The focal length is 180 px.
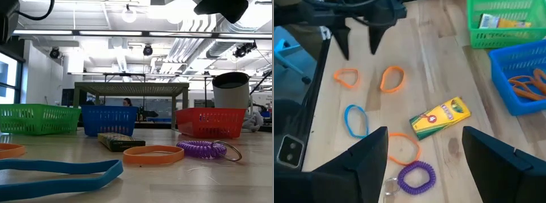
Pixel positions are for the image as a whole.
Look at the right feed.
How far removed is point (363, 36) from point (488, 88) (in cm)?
33.1

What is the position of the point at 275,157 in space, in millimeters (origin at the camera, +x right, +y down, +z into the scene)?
(-192, 80, 258)

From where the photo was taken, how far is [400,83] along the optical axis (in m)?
0.37

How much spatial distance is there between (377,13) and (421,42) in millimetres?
179

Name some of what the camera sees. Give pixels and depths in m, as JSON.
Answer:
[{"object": "green basket", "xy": [510, 26], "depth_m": 0.368}, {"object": "blue basket", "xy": [543, 73], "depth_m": 0.324}, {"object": "yellow crayon box", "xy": [440, 117], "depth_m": 0.303}, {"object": "purple coil", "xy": [416, 175], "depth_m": 0.271}]

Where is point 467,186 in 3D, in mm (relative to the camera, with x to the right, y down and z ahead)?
(80, 119, 253)

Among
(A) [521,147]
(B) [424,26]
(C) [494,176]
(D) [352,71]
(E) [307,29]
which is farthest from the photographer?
(E) [307,29]

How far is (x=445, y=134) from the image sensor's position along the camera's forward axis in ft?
0.98

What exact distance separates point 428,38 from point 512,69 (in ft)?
0.64

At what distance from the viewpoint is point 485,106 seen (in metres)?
0.32

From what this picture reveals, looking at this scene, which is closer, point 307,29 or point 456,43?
point 456,43

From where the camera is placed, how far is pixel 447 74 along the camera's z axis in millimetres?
366

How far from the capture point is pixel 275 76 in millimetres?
1670

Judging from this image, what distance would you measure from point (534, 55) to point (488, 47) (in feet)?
0.30

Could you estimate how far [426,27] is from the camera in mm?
456

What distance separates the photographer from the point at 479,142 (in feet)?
0.28

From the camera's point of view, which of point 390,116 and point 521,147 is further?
point 390,116

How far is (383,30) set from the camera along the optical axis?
0.35 metres
